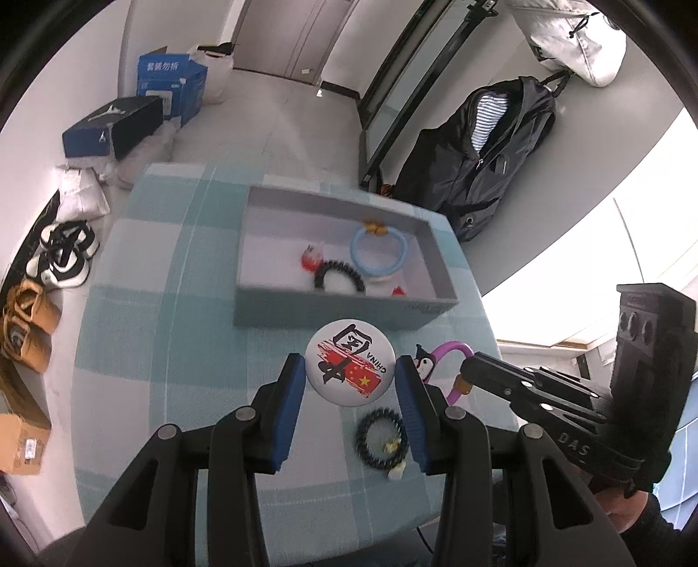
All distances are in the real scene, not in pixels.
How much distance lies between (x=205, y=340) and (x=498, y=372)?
0.209 m

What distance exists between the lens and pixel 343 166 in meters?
1.179

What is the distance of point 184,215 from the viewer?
0.219 meters

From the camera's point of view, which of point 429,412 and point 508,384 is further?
point 508,384

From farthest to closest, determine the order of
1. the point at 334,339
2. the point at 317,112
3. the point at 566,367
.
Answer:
1. the point at 317,112
2. the point at 566,367
3. the point at 334,339

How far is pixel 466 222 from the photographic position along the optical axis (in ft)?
1.590

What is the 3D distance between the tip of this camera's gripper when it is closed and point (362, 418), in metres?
0.096

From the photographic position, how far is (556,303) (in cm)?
58.3

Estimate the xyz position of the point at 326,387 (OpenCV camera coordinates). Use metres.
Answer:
(-0.010, 0.040, 0.114)

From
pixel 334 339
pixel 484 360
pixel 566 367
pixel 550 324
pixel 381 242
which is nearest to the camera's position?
pixel 334 339

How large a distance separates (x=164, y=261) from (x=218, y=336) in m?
0.085

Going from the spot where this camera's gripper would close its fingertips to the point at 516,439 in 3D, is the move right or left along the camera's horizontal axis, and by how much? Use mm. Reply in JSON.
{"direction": "right", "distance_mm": 54}

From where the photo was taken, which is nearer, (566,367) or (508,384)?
(508,384)

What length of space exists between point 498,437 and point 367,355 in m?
0.069

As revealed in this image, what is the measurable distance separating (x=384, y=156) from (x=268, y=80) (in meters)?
1.408

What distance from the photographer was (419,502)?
179mm

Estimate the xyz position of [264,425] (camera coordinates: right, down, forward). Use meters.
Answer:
(-0.026, 0.040, 0.073)

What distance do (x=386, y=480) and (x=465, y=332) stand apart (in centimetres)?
19.3

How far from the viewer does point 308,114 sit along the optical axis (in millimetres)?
1379

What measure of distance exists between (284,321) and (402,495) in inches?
6.94

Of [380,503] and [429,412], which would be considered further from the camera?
[380,503]

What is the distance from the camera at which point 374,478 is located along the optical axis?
0.179m

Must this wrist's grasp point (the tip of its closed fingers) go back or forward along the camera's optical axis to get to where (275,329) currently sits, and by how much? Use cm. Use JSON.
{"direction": "forward", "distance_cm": 7.9}

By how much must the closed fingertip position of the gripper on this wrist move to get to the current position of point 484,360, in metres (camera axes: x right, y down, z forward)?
(0.093, 0.008, 0.035)

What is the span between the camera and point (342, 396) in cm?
11.3

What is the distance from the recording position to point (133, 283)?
0.555 feet

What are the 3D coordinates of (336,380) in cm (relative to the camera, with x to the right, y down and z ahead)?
(-0.5, 3.7, 11.5)
